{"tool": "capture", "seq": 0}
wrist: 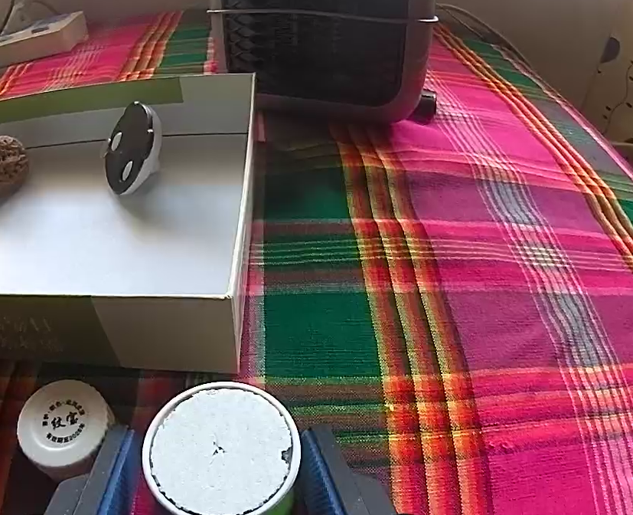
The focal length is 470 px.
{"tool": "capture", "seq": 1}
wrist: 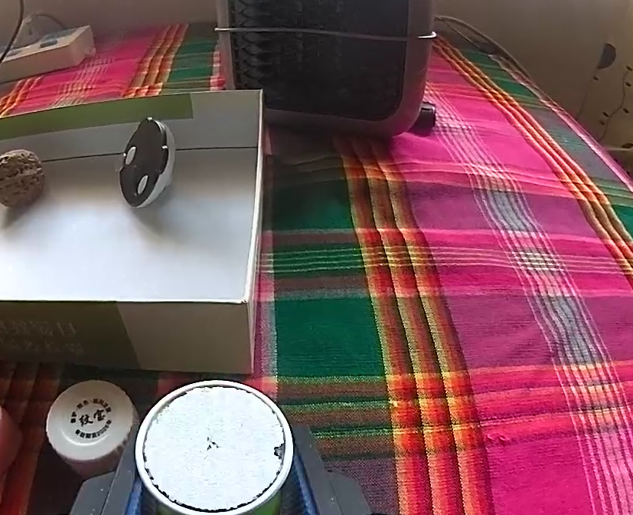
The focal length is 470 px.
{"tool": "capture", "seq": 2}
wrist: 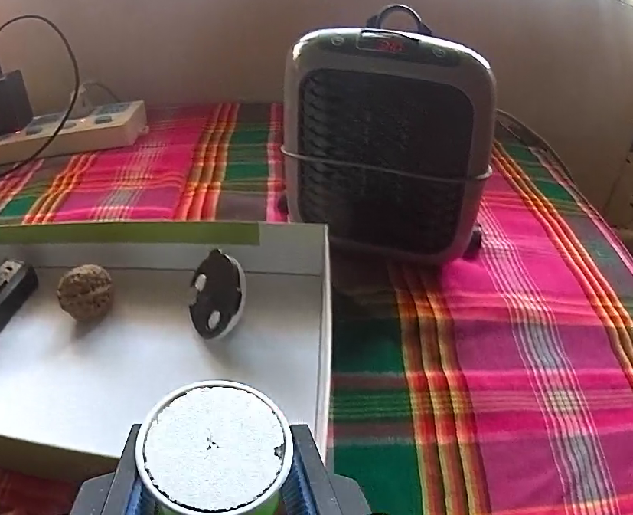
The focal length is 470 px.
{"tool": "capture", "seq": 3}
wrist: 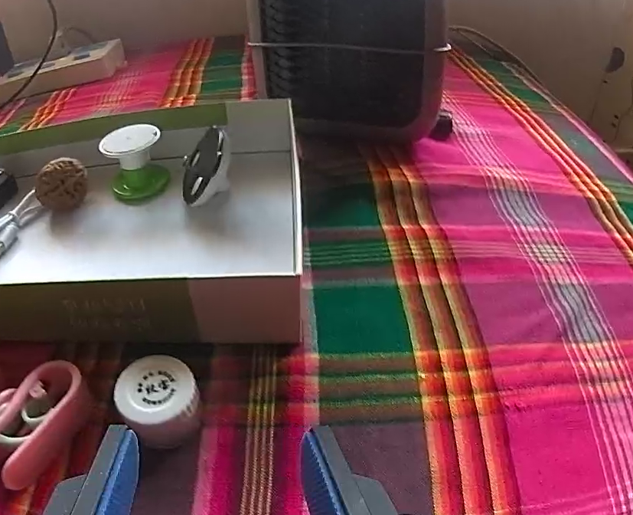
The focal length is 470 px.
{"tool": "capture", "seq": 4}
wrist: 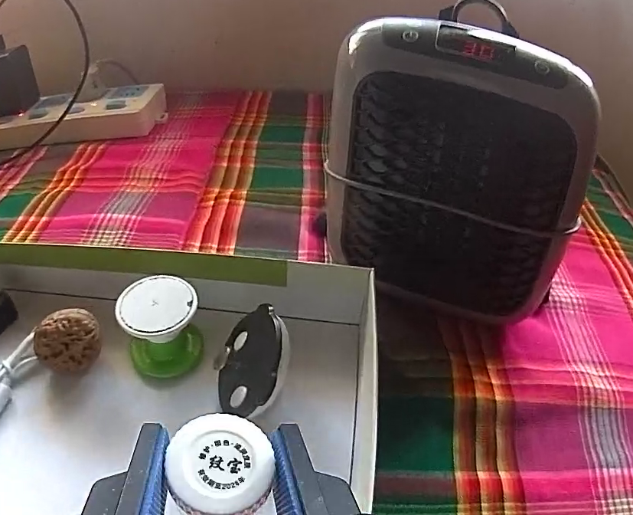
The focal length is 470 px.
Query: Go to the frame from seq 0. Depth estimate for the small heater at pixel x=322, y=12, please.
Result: 207 mm.
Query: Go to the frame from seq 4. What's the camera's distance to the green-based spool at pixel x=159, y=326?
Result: 171 mm.
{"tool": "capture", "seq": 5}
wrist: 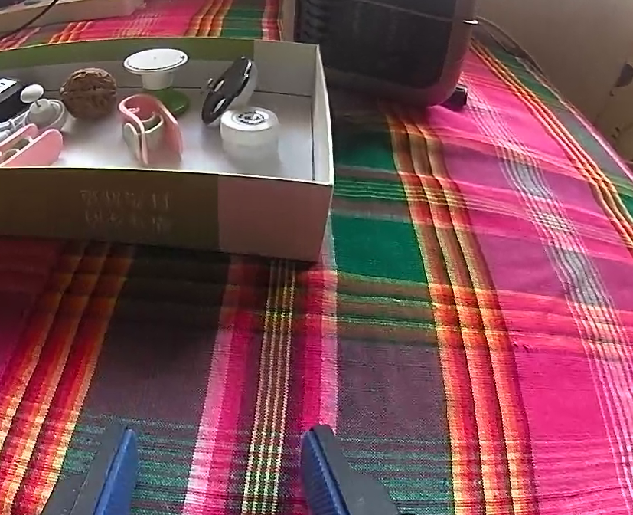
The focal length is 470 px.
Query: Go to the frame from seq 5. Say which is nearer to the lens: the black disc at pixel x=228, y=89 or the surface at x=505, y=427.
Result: The surface at x=505, y=427.
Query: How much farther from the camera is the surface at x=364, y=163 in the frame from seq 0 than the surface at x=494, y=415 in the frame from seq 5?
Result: 85 mm.
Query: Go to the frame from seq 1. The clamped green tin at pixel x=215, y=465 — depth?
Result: 88 mm.
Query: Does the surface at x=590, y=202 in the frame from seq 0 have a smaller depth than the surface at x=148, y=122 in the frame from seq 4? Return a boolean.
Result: True
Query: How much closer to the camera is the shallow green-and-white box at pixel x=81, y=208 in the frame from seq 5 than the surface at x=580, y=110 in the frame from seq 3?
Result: 439 mm.
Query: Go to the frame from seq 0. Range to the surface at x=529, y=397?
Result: 141 mm.
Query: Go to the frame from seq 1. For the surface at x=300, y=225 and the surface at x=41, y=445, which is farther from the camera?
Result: The surface at x=300, y=225.
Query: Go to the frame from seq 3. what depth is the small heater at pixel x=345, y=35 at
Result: 245 mm.
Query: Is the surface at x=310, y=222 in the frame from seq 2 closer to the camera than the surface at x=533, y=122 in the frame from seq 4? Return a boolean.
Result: False
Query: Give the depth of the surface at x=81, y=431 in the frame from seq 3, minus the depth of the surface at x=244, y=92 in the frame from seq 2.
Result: -383 mm.
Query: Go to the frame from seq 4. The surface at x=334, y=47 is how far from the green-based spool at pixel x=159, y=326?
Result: 369 mm.
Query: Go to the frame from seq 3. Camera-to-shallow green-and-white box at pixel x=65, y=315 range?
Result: 156 mm.
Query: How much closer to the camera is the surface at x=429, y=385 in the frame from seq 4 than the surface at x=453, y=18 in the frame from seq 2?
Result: 275 mm.
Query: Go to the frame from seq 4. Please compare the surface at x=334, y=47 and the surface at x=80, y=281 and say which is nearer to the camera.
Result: The surface at x=80, y=281.
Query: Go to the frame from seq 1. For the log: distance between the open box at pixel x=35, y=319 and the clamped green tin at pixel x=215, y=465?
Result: 81 mm.
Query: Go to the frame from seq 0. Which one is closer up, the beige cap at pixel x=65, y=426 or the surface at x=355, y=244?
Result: The beige cap at pixel x=65, y=426.
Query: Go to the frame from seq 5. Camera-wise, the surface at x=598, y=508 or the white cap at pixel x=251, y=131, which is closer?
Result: The surface at x=598, y=508.
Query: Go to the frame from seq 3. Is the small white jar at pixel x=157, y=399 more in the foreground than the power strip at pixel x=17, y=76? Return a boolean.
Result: True
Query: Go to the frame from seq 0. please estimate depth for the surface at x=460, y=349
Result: 153 mm.
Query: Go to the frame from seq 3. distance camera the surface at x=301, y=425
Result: 149 mm.
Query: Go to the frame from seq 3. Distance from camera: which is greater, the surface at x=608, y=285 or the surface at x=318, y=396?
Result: The surface at x=608, y=285.
